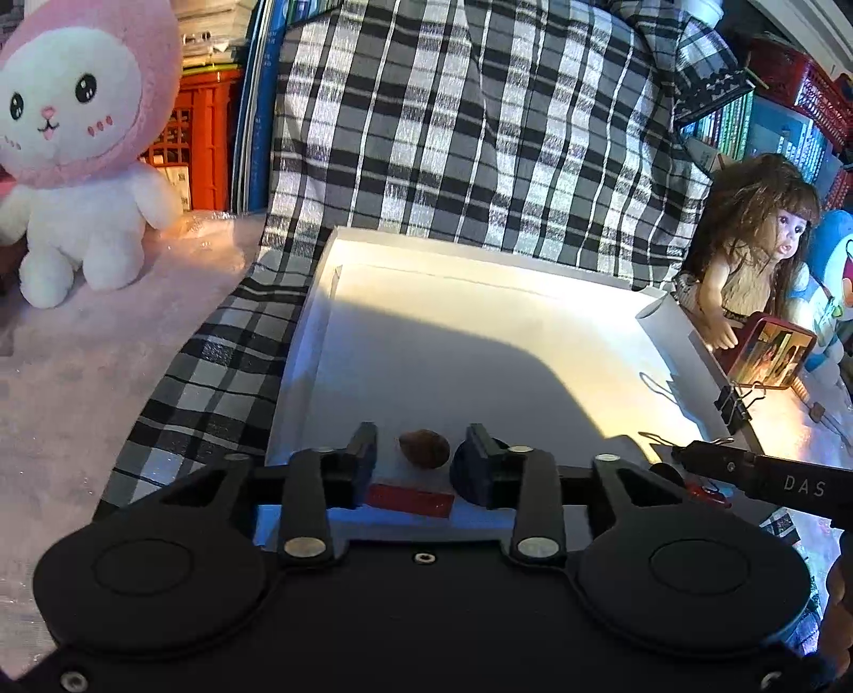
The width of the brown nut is 22 millimetres.
